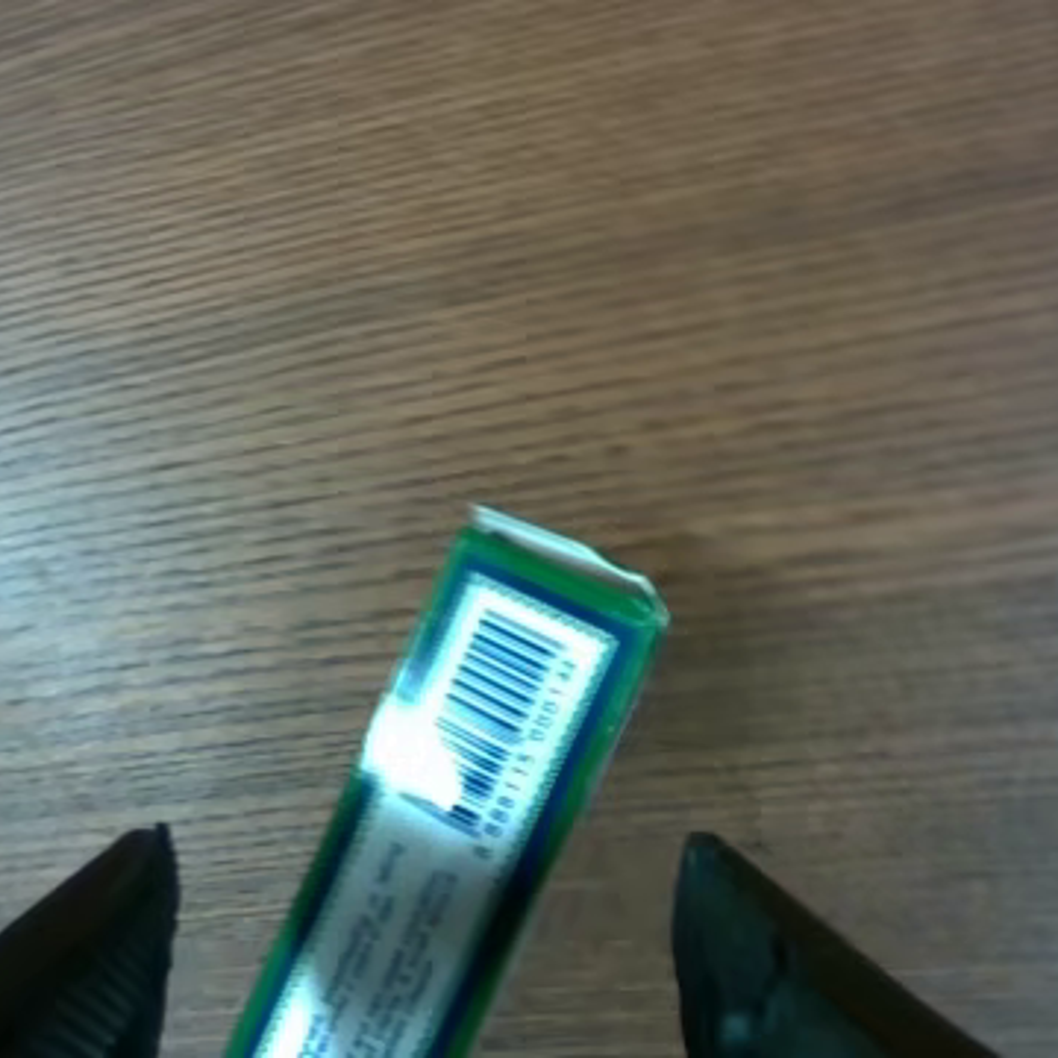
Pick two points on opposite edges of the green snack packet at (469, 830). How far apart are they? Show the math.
True size ≈ 2.3 cm
Opposite edges: (352, 775), (549, 868)
Apparent size = √((549 − 352)² + (868 − 775)²) = 218 px
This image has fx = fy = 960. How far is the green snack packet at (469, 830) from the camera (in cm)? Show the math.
Distance from the camera = focal length × true size / apparent size = 960 × 2.3 / 218 = 10.1 cm
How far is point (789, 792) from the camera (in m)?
0.130
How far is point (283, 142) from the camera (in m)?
0.151
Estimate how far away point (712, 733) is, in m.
0.133
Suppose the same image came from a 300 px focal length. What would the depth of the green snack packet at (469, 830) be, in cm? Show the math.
Distance from the camera = focal length × true size / apparent size = 300 × 2.3 / 218 = 3.2 cm
